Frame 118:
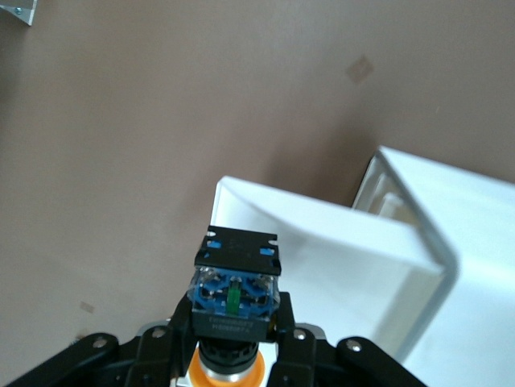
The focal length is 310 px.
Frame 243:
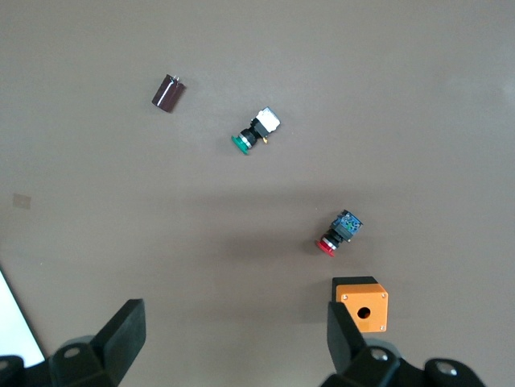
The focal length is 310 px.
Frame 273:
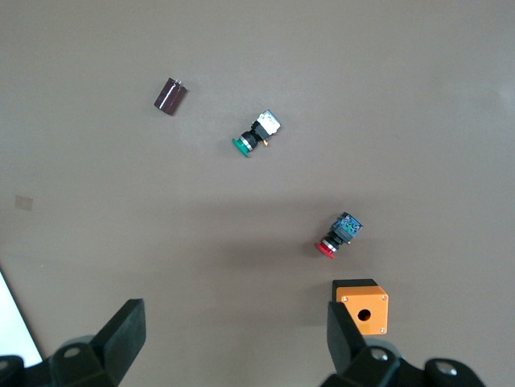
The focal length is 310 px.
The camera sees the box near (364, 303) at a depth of 50.4 centimetres.
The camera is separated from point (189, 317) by 57.2 centimetres.
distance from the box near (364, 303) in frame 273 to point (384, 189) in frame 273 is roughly 19.5 centimetres
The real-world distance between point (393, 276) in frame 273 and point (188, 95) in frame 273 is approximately 48.0 centimetres.
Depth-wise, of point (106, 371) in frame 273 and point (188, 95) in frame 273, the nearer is point (106, 371) in frame 273.
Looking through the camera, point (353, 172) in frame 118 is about 46.0 centimetres away.
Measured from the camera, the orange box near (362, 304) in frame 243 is 50.4 centimetres away.
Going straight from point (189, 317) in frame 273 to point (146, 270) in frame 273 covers 11.8 centimetres.
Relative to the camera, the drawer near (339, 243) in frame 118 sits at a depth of 21.5 centimetres.
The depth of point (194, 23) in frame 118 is 40.9 centimetres.
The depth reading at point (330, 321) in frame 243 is 14.4 centimetres.
